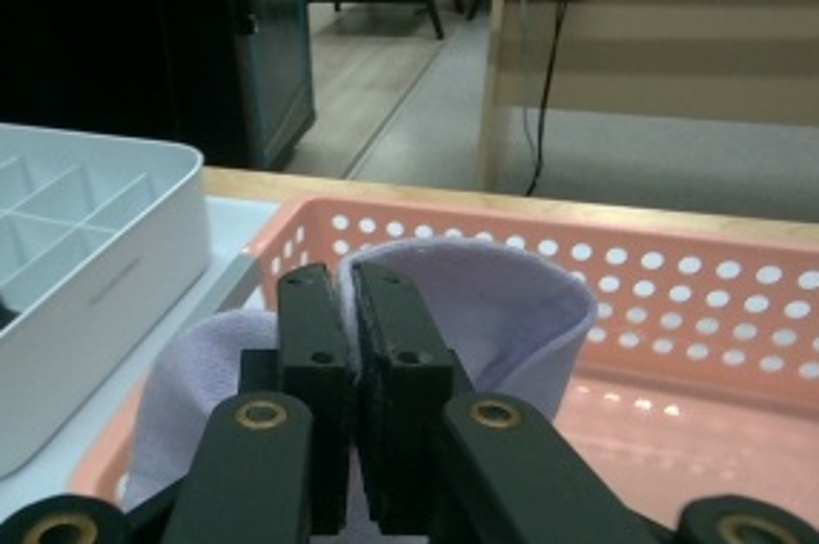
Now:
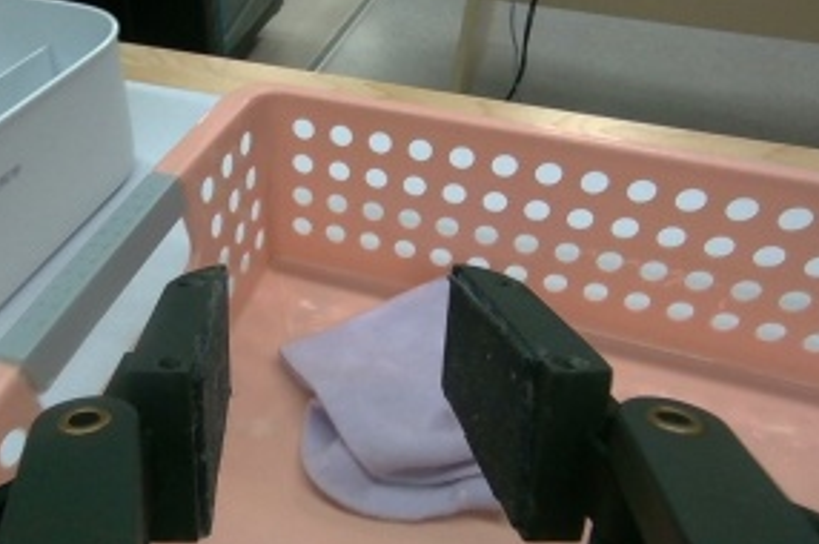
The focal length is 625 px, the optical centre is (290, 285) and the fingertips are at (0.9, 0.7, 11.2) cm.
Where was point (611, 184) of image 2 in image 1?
[593, 252]
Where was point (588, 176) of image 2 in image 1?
[576, 247]
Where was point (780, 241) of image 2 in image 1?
[722, 288]
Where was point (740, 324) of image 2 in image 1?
[710, 353]
